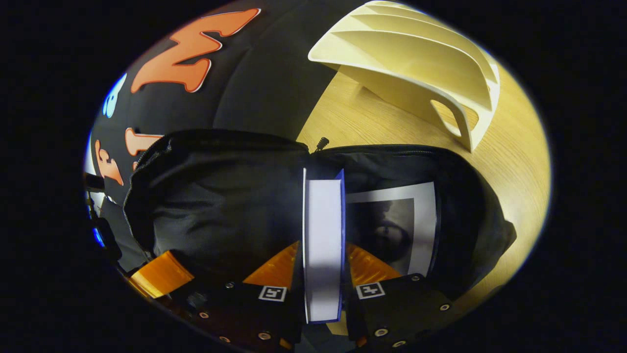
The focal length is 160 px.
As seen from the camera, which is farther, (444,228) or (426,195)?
(426,195)

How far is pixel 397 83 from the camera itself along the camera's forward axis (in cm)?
11.2

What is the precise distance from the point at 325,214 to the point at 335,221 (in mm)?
12

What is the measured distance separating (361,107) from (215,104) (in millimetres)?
385

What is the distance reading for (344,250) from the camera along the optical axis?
0.380 feet

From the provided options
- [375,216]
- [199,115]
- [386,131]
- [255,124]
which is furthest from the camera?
[255,124]

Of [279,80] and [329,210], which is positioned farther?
[279,80]

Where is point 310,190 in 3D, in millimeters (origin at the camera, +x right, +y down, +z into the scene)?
(-3, 11, 143)

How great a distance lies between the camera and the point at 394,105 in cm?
23.9

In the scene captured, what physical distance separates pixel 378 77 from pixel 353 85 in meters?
0.27

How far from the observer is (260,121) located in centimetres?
44.5

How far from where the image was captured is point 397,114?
0.24 metres

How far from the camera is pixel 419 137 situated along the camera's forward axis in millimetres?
201

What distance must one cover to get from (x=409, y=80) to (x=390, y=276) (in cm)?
16.9

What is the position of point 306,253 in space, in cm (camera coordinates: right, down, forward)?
(-0.7, 7.0, 12.1)

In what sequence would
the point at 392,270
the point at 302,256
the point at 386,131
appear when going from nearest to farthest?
the point at 392,270
the point at 302,256
the point at 386,131

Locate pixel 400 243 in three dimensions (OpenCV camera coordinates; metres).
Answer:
(0.113, 0.094, 0.170)

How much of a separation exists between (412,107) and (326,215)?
0.657 feet

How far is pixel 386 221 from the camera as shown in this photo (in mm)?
195

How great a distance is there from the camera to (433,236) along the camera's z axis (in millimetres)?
135

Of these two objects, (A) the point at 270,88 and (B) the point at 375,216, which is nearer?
(B) the point at 375,216

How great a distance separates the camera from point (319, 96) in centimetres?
46.4

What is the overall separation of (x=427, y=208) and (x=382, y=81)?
177mm
